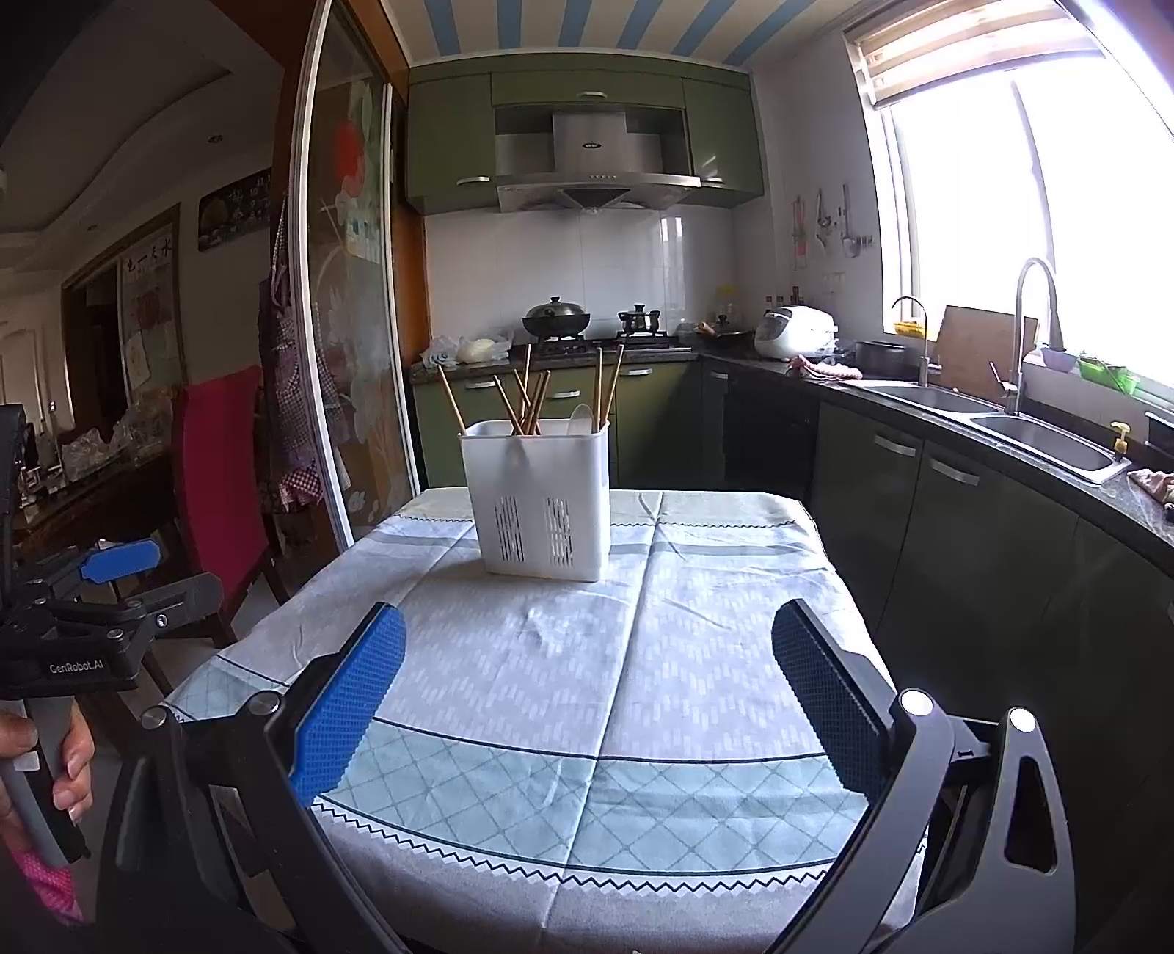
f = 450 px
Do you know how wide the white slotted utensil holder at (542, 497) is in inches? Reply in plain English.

Maybe 5.4 in.

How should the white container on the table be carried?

Upright, gripping its sides firmly.

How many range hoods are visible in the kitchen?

There is one range hood.

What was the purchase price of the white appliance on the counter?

The photo does not show what the white appliance cost, so its price cannot be determined.

